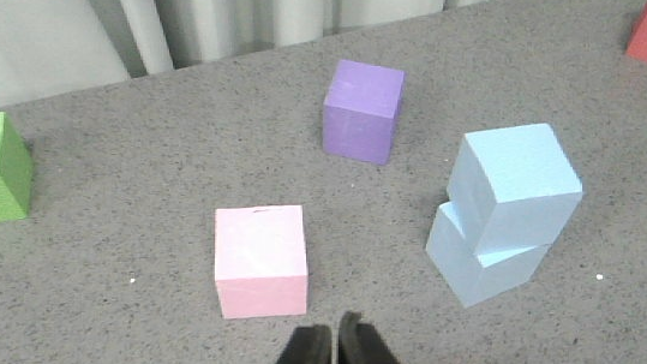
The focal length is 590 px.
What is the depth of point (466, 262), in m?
0.423
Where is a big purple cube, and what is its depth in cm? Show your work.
Pixel: (363, 97)
Endpoints: (350, 158), (370, 65)
Apparent size = sqrt((370 - 350)**2 + (158 - 65)**2) = 95 px
True size ~ 8.2 cm
Depth = focal length * true size / apparent size = 590 * 8.2 / 95 = 50.9 cm
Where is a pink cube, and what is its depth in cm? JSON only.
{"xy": [262, 270], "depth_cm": 39.5}
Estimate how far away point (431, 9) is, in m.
0.662
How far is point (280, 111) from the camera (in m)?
0.565
